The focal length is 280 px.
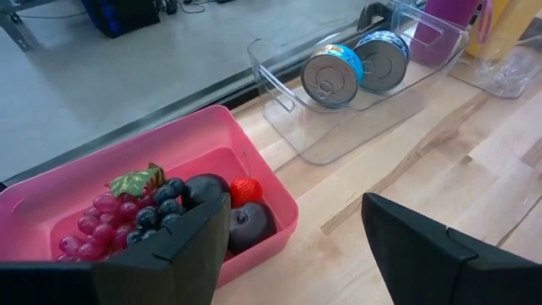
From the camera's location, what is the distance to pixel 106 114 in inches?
67.62

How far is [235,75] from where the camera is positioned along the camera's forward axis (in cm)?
191.2

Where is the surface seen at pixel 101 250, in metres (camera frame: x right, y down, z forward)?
(-0.164, 0.090, 0.258)

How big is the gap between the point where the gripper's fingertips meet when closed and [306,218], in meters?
0.215

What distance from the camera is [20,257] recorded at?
0.269 meters

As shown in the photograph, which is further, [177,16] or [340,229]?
[177,16]

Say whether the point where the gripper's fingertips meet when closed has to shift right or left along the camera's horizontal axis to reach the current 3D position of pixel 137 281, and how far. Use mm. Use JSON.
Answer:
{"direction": "left", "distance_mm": 33}

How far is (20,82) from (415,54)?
2571 millimetres

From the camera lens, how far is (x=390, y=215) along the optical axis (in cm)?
8.6

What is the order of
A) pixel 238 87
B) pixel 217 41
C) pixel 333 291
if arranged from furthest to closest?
pixel 217 41 → pixel 238 87 → pixel 333 291

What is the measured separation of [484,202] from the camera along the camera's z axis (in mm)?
318

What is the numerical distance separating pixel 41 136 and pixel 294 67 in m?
1.823

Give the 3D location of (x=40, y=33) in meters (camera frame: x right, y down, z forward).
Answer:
(-2.032, -1.062, 2.368)

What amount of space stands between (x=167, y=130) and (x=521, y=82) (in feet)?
1.785

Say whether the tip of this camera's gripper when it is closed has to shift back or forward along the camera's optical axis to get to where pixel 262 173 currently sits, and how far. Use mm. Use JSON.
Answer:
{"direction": "forward", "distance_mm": 190}

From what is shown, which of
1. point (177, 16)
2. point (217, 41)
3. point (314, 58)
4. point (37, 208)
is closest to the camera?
point (37, 208)

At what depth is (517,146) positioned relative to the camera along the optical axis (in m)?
0.365

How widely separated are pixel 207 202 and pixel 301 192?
9.90 inches

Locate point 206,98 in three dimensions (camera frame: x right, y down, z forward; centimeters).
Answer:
(-43.3, -36.5, 176.8)

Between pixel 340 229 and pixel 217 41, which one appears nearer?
pixel 340 229

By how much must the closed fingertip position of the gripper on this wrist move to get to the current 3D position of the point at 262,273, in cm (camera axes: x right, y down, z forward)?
(-2.2, 10.2, 17.1)

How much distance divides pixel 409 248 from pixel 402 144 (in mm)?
334

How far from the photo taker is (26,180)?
0.286 m

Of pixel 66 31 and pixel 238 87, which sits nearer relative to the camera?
pixel 238 87

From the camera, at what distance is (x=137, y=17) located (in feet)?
7.519

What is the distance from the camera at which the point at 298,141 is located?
388 millimetres

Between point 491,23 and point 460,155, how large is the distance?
227mm
